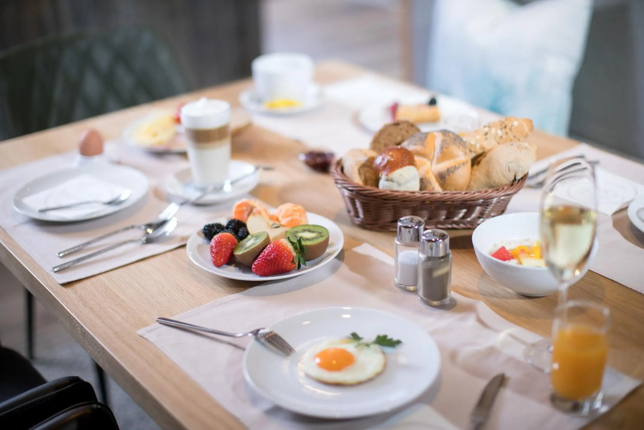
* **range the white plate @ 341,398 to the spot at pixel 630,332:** 0.36 metres.
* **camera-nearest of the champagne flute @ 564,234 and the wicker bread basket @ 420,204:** The champagne flute.
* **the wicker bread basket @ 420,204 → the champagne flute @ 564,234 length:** 0.31 metres.
